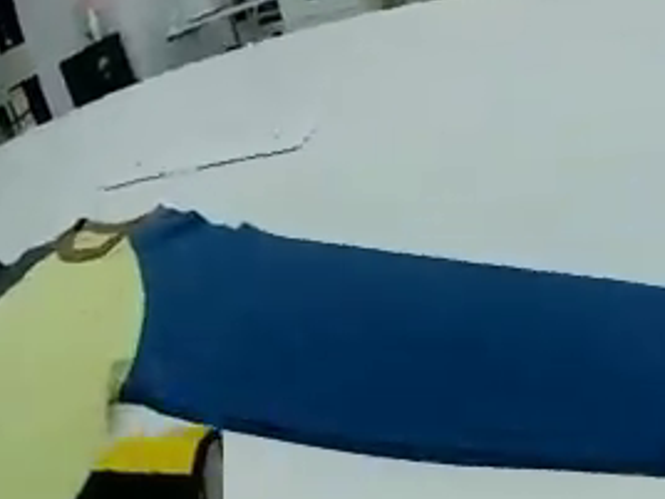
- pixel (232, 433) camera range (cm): 23.1
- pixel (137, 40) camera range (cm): 265.4
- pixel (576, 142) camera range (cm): 32.5
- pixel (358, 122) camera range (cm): 48.5
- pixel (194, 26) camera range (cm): 257.2
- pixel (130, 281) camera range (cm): 37.6
